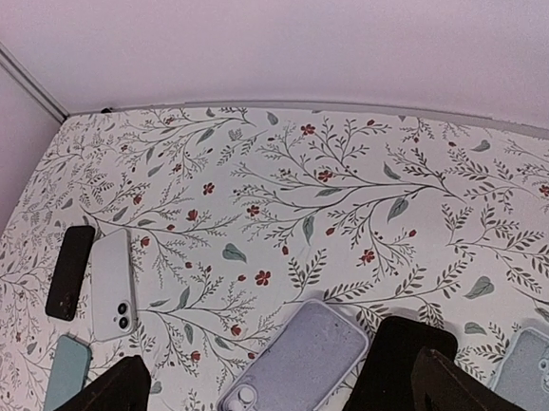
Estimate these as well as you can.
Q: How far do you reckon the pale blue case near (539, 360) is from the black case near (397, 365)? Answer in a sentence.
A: A straight line from the pale blue case near (539, 360) to the black case near (397, 365) would be 14.1 cm long.
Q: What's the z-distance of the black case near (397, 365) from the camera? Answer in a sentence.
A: Looking through the camera, the black case near (397, 365) is about 24.3 cm away.
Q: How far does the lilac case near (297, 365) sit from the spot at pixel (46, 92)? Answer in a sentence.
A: Measured point to point, the spot at pixel (46, 92) and the lilac case near (297, 365) are 78.7 cm apart.
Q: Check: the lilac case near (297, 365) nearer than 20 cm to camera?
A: No
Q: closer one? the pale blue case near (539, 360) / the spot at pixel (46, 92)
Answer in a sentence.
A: From the camera's viewpoint, the closer of the pale blue case near (539, 360) and the spot at pixel (46, 92) is the pale blue case near (539, 360).
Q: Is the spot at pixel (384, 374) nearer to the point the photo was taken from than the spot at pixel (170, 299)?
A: Yes
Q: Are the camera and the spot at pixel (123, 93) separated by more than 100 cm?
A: No
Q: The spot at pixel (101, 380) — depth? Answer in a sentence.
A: The spot at pixel (101, 380) appears at a camera distance of 7.2 cm.
